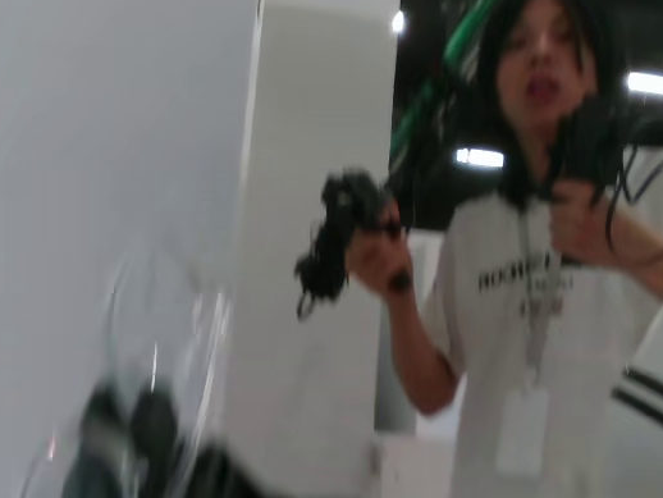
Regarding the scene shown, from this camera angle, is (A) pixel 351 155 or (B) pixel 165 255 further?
(A) pixel 351 155

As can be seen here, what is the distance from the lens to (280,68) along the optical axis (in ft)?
6.058

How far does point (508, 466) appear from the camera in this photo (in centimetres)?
94.3

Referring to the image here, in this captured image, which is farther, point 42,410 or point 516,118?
point 516,118

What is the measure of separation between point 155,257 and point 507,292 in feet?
1.739

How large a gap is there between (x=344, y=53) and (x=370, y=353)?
2.335ft

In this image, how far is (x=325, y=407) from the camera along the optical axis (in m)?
1.764

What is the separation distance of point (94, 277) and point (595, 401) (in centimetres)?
59.0

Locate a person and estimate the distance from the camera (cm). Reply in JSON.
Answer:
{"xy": [552, 284], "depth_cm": 102.4}

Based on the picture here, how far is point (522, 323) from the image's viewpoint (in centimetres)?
102.8

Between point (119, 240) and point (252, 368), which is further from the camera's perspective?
point (252, 368)

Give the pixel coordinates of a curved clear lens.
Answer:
(161,373)

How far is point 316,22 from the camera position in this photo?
1.841m

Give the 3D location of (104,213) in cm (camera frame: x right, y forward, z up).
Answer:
(-20.7, 71.9, 3.3)

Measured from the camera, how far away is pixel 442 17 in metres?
4.234

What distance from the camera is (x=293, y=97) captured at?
1844 mm

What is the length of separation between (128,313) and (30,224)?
0.387 ft

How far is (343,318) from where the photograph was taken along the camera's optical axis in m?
1.795

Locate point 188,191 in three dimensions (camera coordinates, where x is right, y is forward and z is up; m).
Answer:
(-0.133, 0.732, 0.054)
